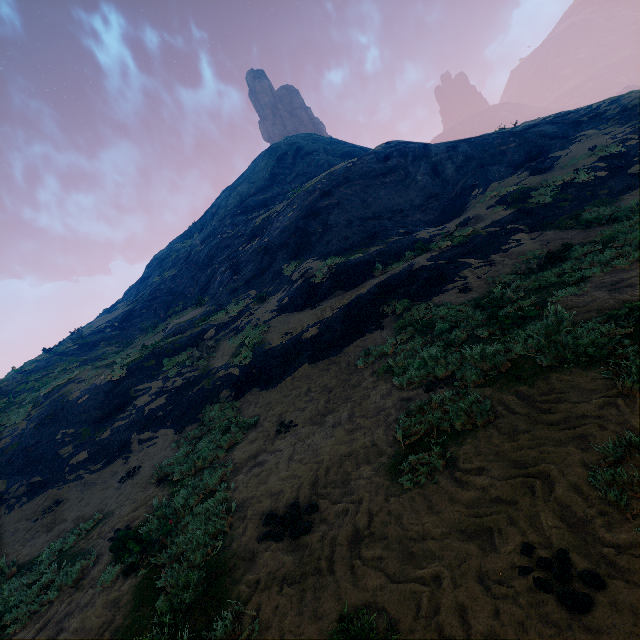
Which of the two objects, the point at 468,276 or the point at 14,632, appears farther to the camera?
the point at 468,276

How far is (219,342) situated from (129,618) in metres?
11.5

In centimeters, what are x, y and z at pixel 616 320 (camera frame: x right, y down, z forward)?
(447, 1, 483)

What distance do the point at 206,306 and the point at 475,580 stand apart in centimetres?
1995

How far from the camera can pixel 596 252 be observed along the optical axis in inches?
306

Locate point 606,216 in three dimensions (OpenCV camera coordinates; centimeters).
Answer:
(972, -351, 1085)

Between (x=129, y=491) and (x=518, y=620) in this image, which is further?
(x=129, y=491)

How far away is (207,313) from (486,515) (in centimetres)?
1838

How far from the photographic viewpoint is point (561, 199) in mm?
13492

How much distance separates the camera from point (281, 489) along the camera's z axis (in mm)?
5008

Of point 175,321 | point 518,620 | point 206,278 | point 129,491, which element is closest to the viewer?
point 518,620

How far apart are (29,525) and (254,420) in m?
7.55

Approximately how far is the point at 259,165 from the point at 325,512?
4176cm

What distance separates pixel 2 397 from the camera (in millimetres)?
19719

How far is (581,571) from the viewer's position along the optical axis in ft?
6.98

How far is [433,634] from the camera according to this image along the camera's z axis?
87.5 inches

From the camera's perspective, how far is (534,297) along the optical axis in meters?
7.33

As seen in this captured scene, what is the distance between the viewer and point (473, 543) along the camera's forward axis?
2.70 m

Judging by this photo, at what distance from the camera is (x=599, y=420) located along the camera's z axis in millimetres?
3270

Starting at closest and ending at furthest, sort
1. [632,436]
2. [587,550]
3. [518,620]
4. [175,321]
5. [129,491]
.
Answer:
[518,620] < [587,550] < [632,436] < [129,491] < [175,321]

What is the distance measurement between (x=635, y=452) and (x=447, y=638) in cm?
213

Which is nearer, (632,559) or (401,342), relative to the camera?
(632,559)

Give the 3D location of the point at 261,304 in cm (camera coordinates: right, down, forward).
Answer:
(-301, -80, 1645)
